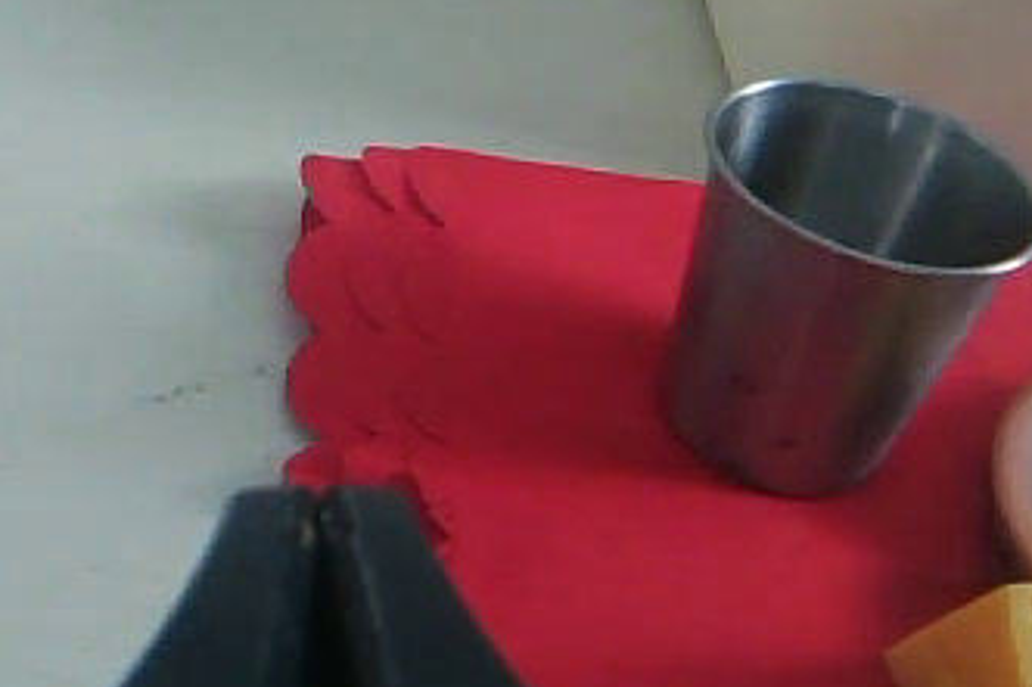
Question: Would cropping away the left half of the photo leave the cup at (x=862, y=222) in it?
Answer: yes

Question: Which side should I shove the cup at (x=862, y=222) from, left or right, so it slides out of the frame across the closer side edge?
Answer: left

